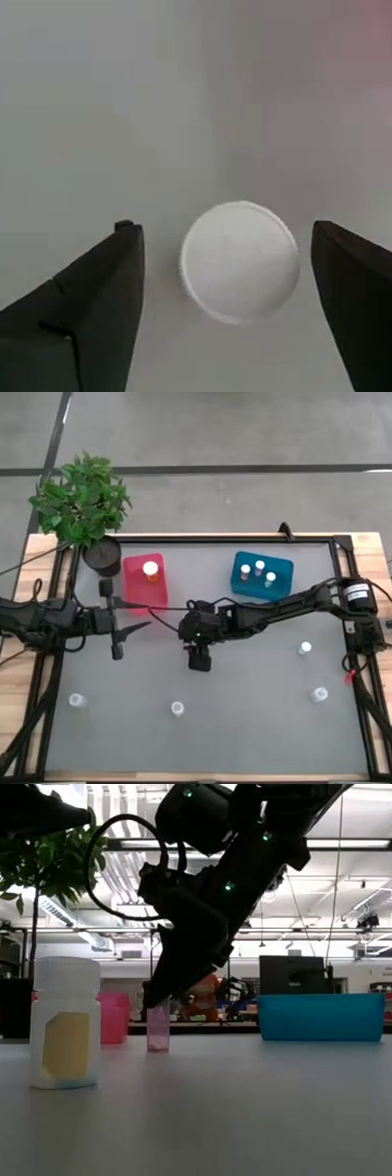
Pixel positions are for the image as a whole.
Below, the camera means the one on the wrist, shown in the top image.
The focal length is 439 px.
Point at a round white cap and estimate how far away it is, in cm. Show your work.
Location: (239, 261)
Edges: (197, 304), (281, 220)
Span in the image = sqrt((281 - 197)^2 + (304 - 220)^2) = 119 px
Real span ≈ 2.6 cm
Distance = focal length * real span / span in the image = 439 * 2.6 / 119 = 9.6 cm
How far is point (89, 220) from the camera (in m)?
0.15
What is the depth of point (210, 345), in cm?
14.2
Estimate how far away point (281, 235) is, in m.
0.10
